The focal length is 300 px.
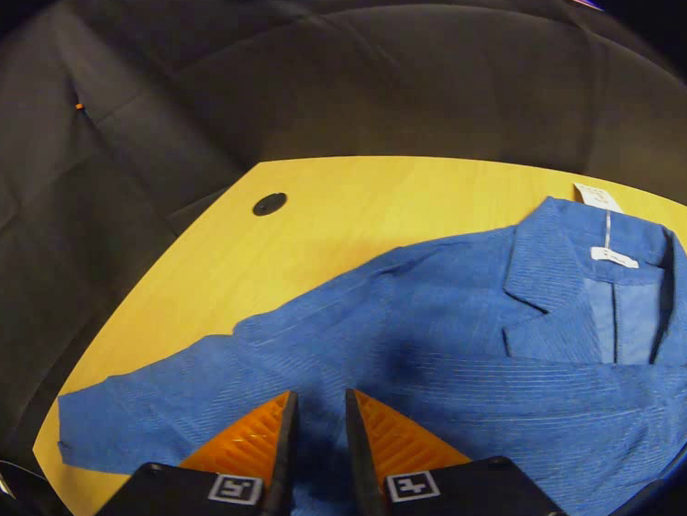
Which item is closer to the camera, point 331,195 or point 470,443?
point 470,443

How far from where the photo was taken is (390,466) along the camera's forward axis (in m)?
0.075

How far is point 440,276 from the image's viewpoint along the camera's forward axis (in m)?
0.216

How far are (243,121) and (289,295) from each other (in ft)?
1.275

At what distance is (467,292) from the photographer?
19.9 centimetres

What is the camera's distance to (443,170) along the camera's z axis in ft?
1.162

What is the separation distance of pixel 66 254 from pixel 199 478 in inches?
33.44

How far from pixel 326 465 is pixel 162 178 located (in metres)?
0.647

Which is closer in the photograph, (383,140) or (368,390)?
(368,390)

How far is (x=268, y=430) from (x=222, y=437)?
0.066 feet

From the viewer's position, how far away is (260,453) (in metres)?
0.082

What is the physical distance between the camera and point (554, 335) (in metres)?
0.150

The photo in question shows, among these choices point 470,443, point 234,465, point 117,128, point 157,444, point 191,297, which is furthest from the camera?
point 117,128

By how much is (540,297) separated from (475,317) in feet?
0.177

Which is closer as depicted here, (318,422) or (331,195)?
(318,422)

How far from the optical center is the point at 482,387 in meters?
0.143

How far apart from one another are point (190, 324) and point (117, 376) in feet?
0.332

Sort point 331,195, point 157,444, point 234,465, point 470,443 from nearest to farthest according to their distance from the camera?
1. point 234,465
2. point 470,443
3. point 157,444
4. point 331,195

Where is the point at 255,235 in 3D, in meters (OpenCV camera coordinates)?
(-0.105, -0.032, 0.342)

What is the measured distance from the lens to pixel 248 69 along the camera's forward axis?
34.5 cm

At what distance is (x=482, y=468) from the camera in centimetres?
5.9

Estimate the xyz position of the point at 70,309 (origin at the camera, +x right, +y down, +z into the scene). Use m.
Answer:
(-0.778, 0.149, 0.555)

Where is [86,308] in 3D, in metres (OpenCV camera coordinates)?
(-0.736, 0.150, 0.595)
